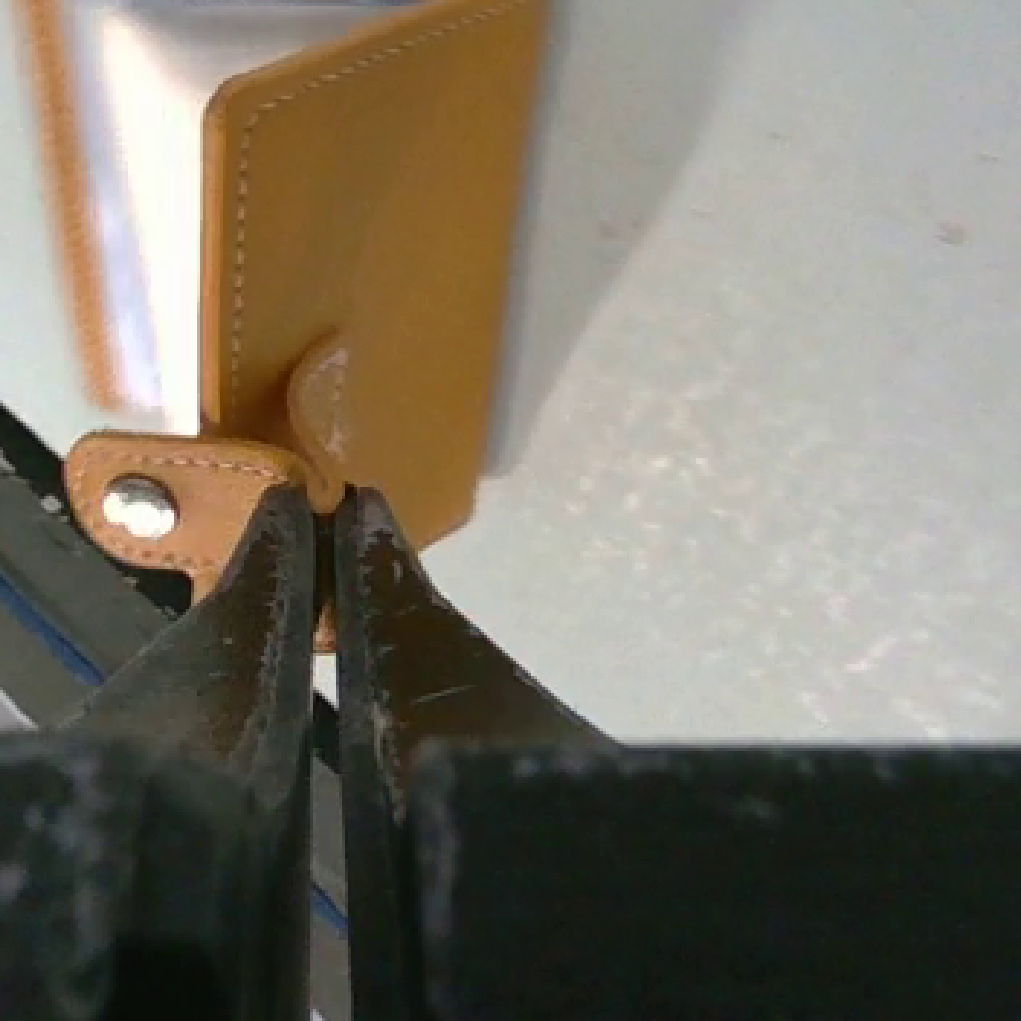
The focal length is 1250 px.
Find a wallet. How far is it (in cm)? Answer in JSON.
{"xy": [285, 68], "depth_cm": 13.6}
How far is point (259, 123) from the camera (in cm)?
13.4
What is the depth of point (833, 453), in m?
0.184
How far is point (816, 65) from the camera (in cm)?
15.9
